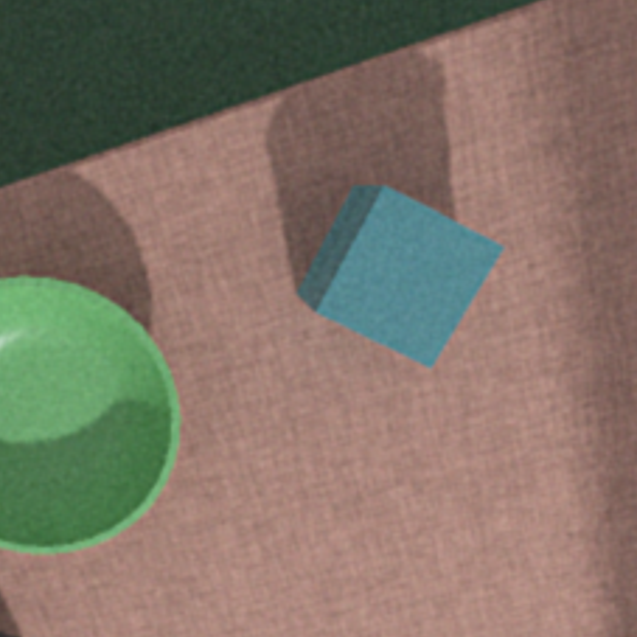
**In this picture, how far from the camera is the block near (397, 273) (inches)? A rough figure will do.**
10

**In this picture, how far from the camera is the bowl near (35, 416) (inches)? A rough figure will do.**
11

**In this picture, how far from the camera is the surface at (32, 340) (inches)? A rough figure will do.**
11

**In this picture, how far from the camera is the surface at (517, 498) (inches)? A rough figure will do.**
12

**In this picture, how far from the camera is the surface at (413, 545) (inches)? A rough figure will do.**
12

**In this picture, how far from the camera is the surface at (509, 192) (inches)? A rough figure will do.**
12

